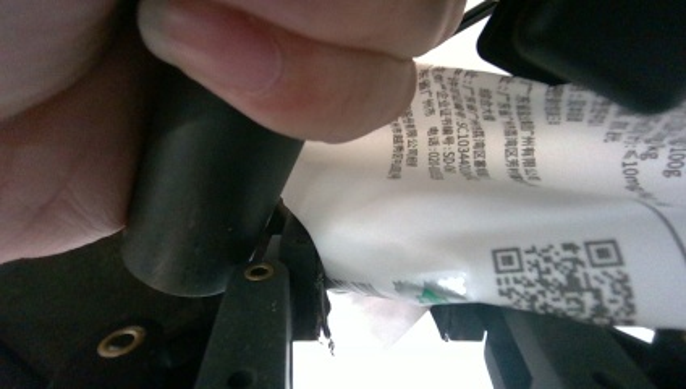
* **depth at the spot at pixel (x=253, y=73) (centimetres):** 4.8
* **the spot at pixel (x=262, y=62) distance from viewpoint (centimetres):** 4.7
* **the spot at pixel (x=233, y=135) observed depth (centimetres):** 7.1
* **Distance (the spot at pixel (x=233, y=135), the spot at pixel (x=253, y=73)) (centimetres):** 2.6
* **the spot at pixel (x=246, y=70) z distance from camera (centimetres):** 4.7
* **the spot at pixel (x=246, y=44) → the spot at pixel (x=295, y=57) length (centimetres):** 0.7
